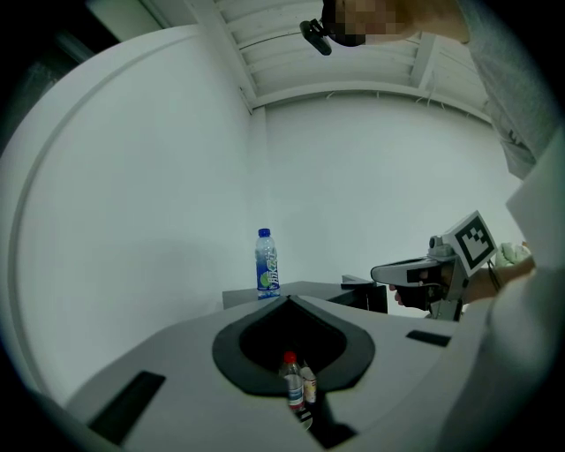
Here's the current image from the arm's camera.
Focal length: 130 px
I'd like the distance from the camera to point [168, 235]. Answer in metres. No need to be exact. About 0.33m from the camera.
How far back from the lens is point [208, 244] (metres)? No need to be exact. Approximately 0.51m.
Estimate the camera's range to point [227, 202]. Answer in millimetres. 673mm.
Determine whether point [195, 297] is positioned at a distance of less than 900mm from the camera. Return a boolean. true
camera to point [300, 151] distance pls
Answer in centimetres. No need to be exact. 96cm or so.
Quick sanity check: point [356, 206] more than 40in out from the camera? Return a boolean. false
